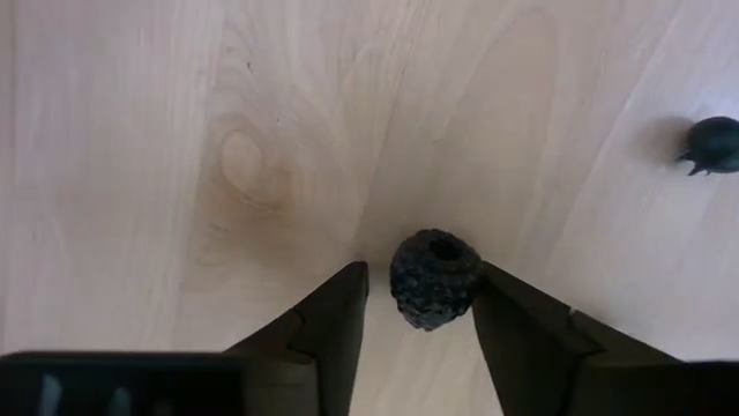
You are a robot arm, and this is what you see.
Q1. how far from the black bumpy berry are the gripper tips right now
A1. 0.025 metres

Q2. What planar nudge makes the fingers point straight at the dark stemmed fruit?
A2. right by 0.078 metres, up by 0.039 metres

